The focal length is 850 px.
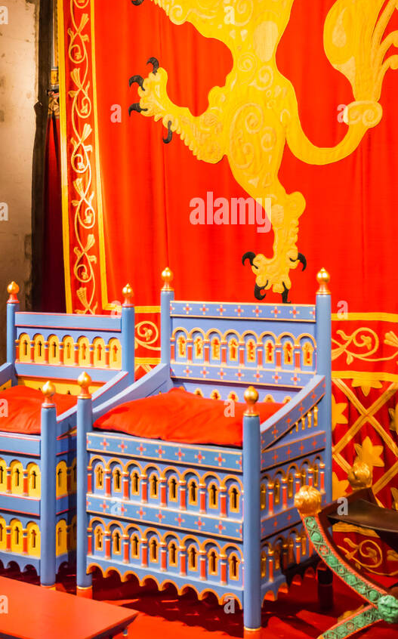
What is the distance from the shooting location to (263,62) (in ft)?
12.2

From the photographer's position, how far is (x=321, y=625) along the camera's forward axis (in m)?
3.01

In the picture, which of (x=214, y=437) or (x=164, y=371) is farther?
(x=164, y=371)

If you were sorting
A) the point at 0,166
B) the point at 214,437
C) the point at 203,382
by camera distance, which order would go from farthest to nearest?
the point at 0,166 > the point at 203,382 > the point at 214,437

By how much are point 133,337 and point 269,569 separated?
1230 mm

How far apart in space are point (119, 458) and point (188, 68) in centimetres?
190

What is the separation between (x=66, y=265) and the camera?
4.41 meters

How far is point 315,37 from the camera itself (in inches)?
140

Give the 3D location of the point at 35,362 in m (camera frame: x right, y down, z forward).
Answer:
(-0.74, 0.19, 3.93)

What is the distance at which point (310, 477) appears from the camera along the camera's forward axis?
311 centimetres

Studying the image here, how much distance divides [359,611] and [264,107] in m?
2.12

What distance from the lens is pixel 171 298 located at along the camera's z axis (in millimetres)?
3555

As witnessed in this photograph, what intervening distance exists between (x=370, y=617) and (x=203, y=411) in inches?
35.5

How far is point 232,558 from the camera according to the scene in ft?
9.23

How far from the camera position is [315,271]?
3.66m

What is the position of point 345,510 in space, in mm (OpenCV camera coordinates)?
(479, 622, 2832)

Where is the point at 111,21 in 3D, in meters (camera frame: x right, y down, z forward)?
(-0.44, -1.49, 4.19)

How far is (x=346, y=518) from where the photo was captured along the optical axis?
2.71m

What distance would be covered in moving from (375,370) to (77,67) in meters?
2.18

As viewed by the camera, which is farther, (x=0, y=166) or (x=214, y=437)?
(x=0, y=166)

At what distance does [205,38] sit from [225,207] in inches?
31.2

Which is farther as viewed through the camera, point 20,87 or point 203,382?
point 20,87

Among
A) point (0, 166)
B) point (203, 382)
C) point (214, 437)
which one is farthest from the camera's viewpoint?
point (0, 166)
